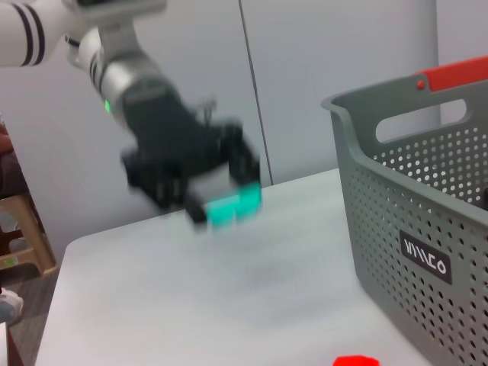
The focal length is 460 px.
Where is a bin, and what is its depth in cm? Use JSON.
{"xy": [427, 206], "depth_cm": 30.6}
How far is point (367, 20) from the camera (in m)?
0.755
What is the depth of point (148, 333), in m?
0.479
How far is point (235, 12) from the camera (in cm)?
70.8
